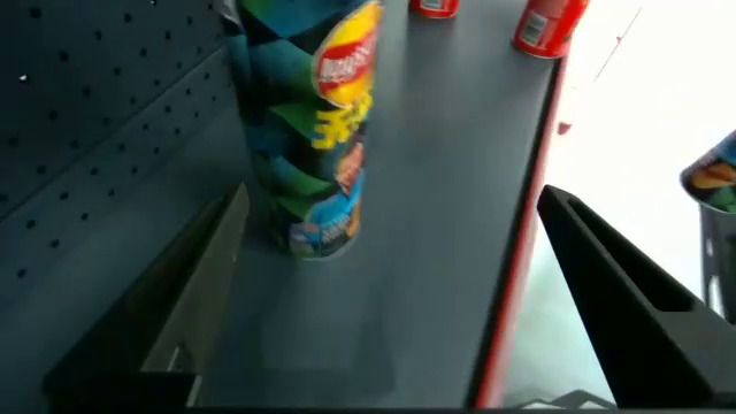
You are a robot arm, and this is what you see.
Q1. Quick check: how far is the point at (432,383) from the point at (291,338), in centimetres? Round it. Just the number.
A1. 9

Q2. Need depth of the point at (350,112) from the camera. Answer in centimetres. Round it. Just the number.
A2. 18

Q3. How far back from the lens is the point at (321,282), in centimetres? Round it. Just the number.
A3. 27

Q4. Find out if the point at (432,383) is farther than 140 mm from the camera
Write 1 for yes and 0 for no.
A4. 1

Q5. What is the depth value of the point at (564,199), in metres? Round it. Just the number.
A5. 0.12

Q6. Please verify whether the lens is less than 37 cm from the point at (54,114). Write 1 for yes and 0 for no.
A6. 1

